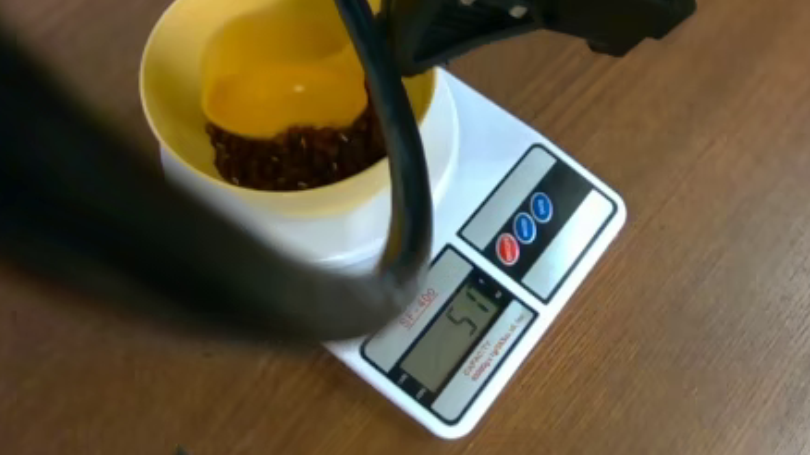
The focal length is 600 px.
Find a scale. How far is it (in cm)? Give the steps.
Location: (529, 217)
Endpoints: (364, 378), (539, 135)
Size in the image = sqrt((539 - 364)^2 + (378 - 135)^2) = 299 px
Physical size: about 15.2 cm
Depth = focal length * physical size / size in the image = 600 * 15.2 / 299 = 30.5 cm
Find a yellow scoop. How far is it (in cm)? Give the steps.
Location: (282, 73)
Endpoints: (270, 7), (288, 126)
Size in the image = sqrt((288 - 270)^2 + (126 - 7)^2) = 120 px
Physical size: about 5.6 cm
Depth = focal length * physical size / size in the image = 600 * 5.6 / 120 = 28.0 cm
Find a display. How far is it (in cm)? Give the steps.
Location: (463, 322)
Endpoints: (417, 380), (483, 294)
Size in the image = sqrt((483 - 417)^2 + (380 - 294)^2) = 108 px
Physical size: about 5.1 cm
Depth = focal length * physical size / size in the image = 600 * 5.1 / 108 = 28.3 cm
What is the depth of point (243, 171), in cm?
27.0
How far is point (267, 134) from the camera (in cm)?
27.5
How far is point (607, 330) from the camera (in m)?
0.307
